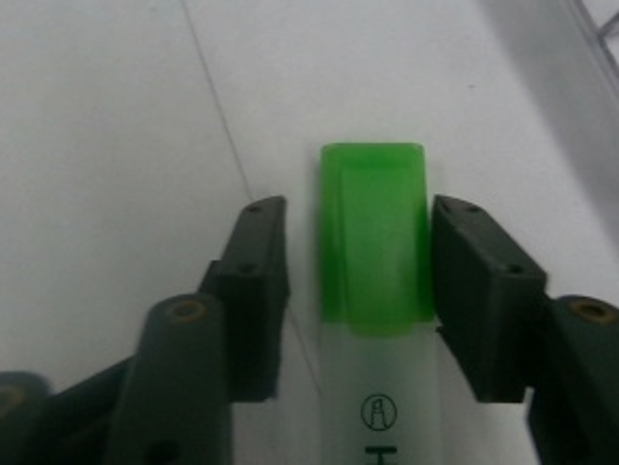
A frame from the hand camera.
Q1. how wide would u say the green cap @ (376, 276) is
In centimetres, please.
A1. 2.3

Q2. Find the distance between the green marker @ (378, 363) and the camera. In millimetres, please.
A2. 93

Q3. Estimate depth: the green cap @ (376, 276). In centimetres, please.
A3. 9.7

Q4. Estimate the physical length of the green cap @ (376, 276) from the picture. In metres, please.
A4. 0.041

